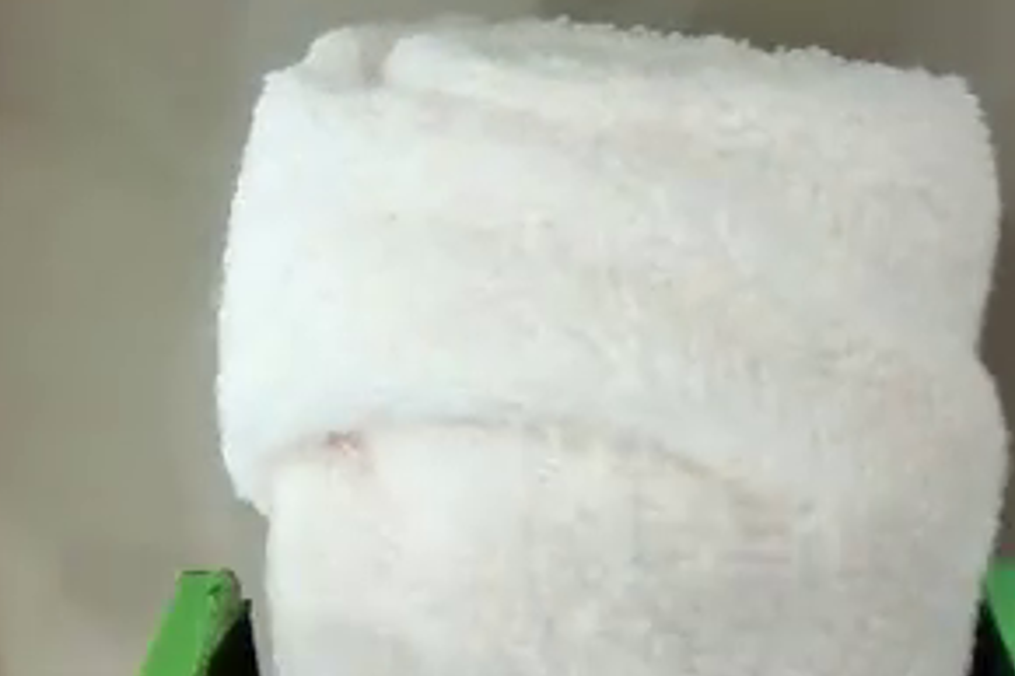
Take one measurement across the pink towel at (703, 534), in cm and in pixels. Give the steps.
Real size ≈ 6.6 cm
Endpoints: (266, 553), (1000, 522)
Apparent size = √((1000 - 266)² + (553 - 522)²) = 735 px
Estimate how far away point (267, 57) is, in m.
0.18
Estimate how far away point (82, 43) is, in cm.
19.0
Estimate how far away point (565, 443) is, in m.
0.10
